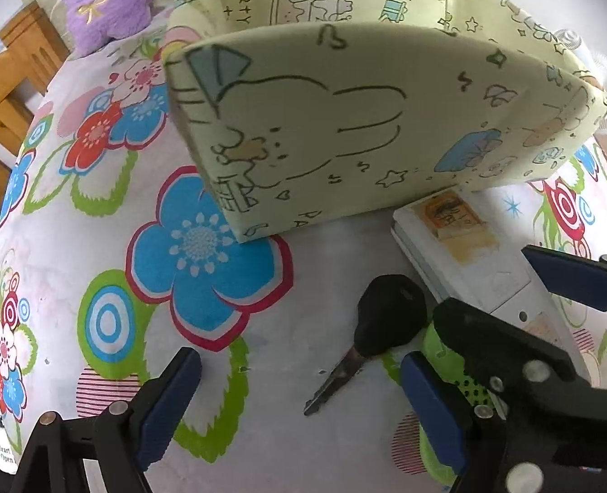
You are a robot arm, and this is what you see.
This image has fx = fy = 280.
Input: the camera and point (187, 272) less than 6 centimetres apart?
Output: no
